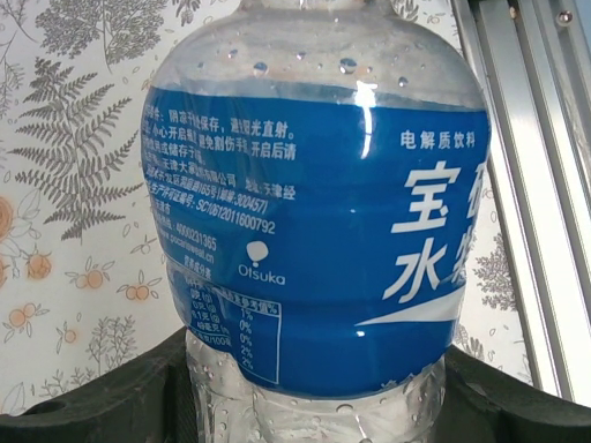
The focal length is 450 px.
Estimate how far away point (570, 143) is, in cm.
32.4
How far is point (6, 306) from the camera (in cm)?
32.1
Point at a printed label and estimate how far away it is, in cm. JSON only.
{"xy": [315, 220], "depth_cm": 6.0}
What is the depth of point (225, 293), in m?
0.071
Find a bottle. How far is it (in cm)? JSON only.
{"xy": [315, 127], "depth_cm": 5.7}
